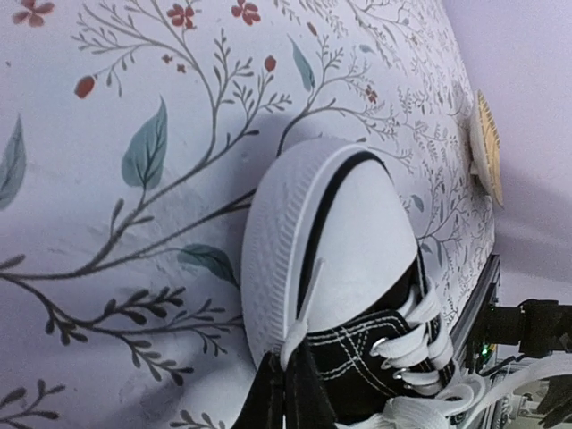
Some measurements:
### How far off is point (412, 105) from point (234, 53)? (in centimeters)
18.4 centimeters

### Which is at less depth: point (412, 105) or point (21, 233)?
point (21, 233)

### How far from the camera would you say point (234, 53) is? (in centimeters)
11.7 centimeters

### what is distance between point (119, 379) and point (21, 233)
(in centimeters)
5.3 centimeters

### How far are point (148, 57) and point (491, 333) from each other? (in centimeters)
52.5 centimeters

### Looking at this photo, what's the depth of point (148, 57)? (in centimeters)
9.1 centimeters

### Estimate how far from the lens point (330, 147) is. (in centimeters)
10.2 centimeters

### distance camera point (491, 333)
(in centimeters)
37.1 centimeters

